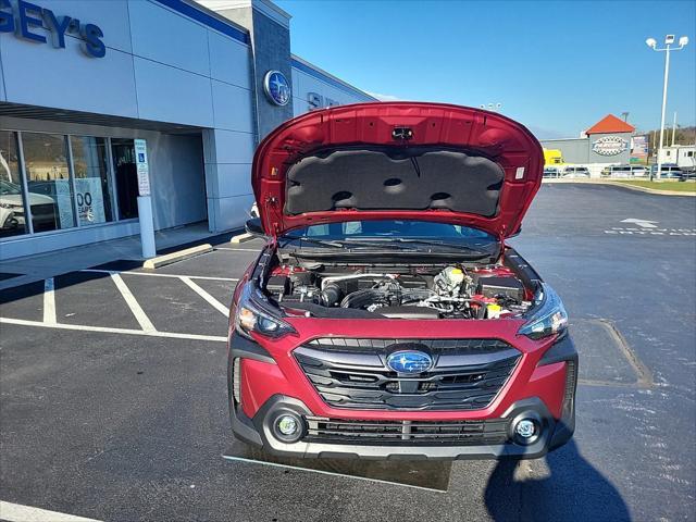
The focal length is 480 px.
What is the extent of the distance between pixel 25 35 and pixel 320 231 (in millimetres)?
6979

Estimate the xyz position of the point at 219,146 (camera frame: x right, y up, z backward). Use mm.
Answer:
(-3557, 3167, -13141)

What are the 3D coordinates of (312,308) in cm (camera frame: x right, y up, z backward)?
(-19, -26, -261)

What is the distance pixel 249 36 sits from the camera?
47.1 ft

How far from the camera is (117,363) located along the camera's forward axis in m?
4.38

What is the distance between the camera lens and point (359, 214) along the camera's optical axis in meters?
3.57

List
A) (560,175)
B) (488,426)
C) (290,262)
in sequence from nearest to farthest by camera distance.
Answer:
(488,426) → (290,262) → (560,175)

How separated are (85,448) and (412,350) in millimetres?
2269

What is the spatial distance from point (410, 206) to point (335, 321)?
5.08 ft

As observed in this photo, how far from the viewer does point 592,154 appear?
64.5 m

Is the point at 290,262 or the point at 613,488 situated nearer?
the point at 613,488

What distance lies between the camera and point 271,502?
2543 millimetres

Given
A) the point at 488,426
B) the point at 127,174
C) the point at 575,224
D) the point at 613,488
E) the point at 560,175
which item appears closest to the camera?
the point at 488,426

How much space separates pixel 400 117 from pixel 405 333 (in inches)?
54.3

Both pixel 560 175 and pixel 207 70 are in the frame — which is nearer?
pixel 207 70

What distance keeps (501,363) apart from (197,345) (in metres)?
3.45

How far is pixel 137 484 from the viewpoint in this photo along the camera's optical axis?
269cm

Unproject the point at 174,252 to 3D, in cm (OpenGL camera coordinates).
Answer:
(-362, 17, -994)

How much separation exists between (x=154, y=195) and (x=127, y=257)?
4.12 metres

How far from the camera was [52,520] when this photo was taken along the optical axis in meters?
2.41

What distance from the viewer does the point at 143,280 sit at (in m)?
7.75

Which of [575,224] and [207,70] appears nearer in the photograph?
[207,70]

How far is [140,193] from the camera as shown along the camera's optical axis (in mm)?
9250
